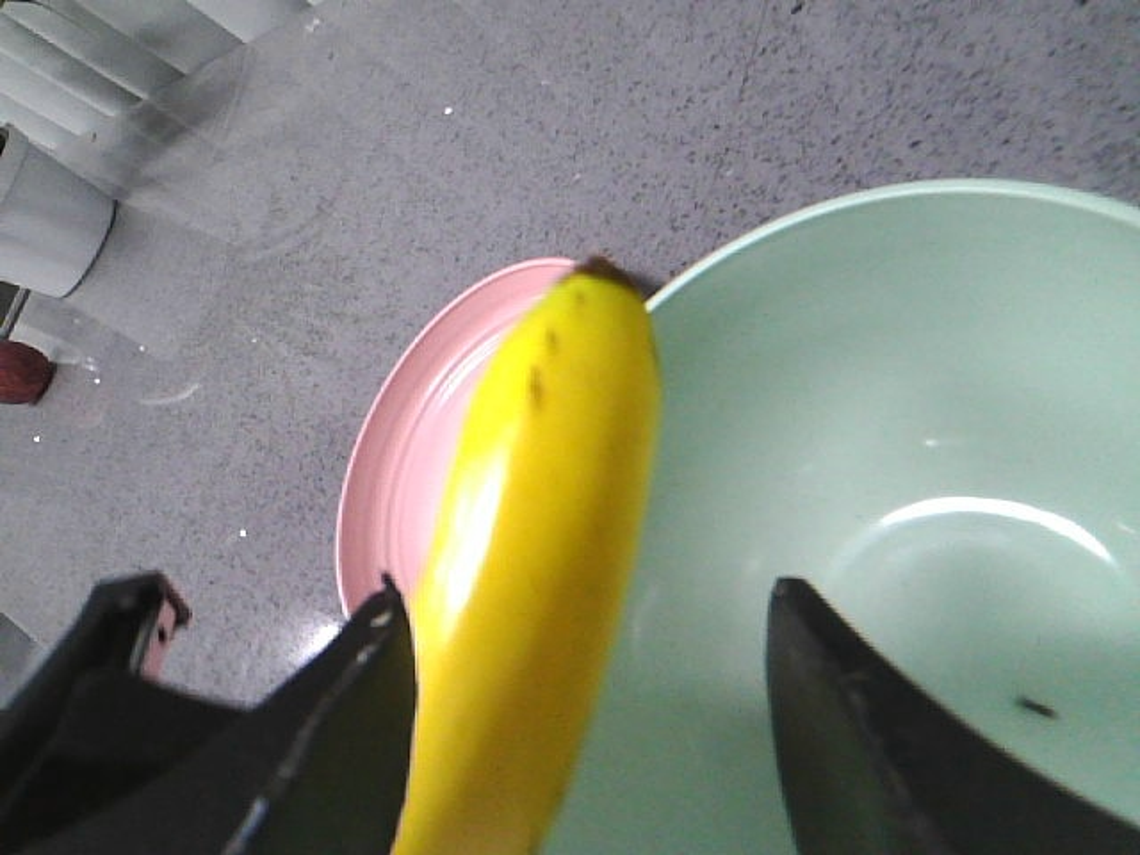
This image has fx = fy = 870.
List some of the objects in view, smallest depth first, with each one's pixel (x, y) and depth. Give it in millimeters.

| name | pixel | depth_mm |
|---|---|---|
| light green bowl | [918, 405] | 235 |
| pink plate | [403, 451] | 457 |
| dark red object | [25, 373] | 981 |
| white pot | [54, 223] | 1002 |

